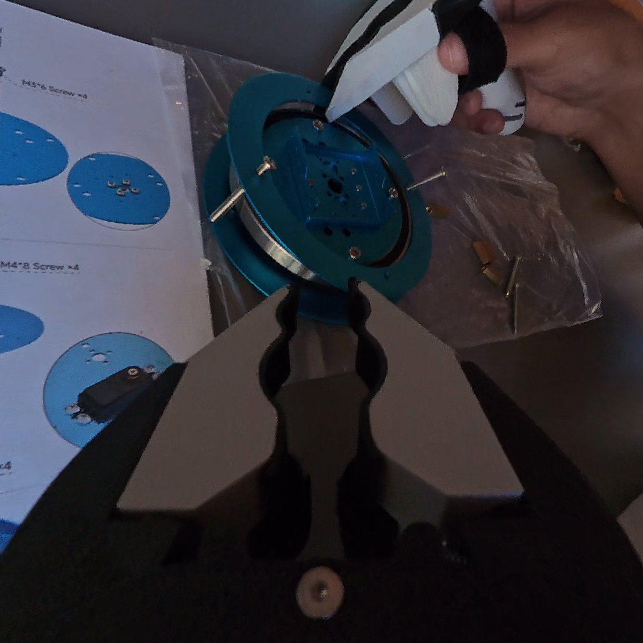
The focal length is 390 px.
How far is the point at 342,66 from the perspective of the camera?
0.193 m

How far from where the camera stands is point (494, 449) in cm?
7.2

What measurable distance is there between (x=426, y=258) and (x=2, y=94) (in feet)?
0.622

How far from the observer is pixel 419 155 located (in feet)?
0.857

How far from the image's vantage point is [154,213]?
0.161 meters

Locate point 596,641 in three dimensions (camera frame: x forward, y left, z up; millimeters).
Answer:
(47, -34, -40)

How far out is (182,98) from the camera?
18.7 centimetres

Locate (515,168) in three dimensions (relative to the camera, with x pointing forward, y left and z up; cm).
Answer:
(31.8, -16.2, 12.7)

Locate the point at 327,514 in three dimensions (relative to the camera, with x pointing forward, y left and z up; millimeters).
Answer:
(151, -3, -75)

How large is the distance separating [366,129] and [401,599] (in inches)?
8.54

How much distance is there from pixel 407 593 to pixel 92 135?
18.8 centimetres

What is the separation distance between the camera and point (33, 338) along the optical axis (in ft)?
0.415

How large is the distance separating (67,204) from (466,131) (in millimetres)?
279

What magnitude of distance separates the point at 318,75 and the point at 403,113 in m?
0.058

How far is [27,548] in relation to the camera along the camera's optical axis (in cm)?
5.9

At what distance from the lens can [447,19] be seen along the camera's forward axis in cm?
18.1

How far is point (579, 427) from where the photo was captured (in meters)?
0.242
